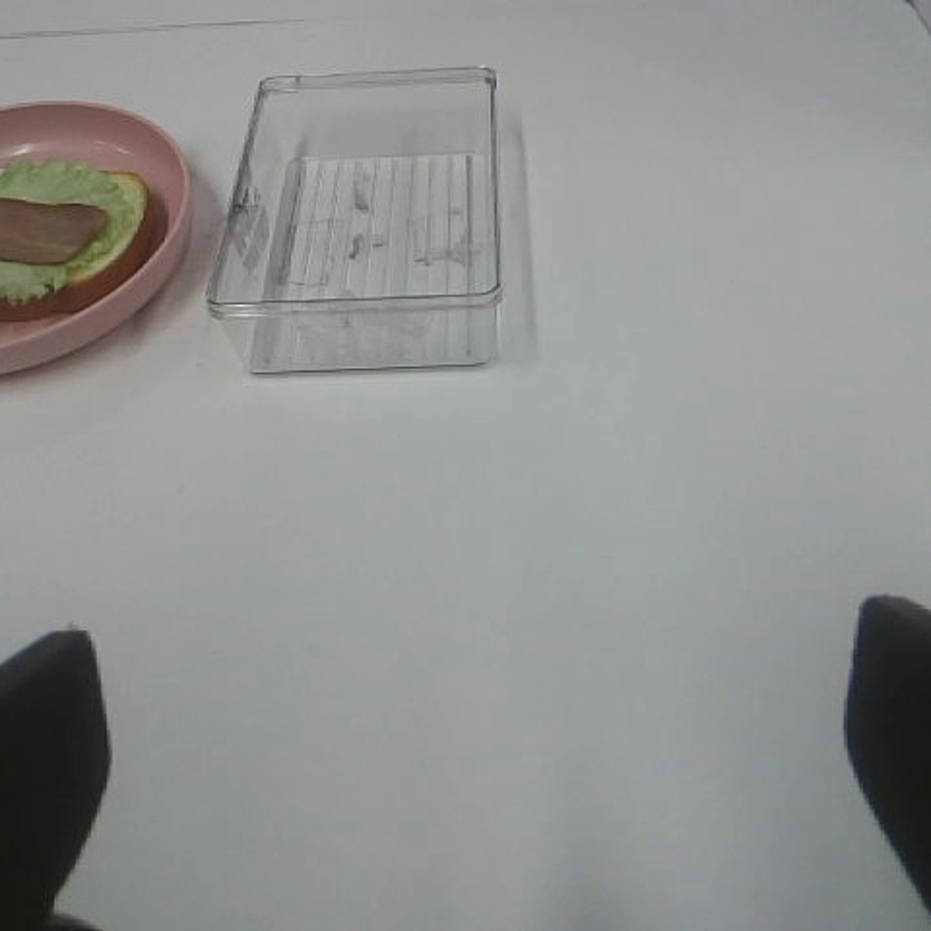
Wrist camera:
In a straight line, how far is the plate at x=160, y=241 from the fingertips?

The straight-line distance between the gripper tips and the plate at x=160, y=241 is 442 mm.

side-to-side offset of the tray at x=359, y=218 from fingertips

I need to move sideways to line up with the tray at x=359, y=218, and the move is 46 mm left.

Teleop check — nudging the hand 700 mm forward, would it still be short of the tray at x=359, y=218? (Y/N)

N

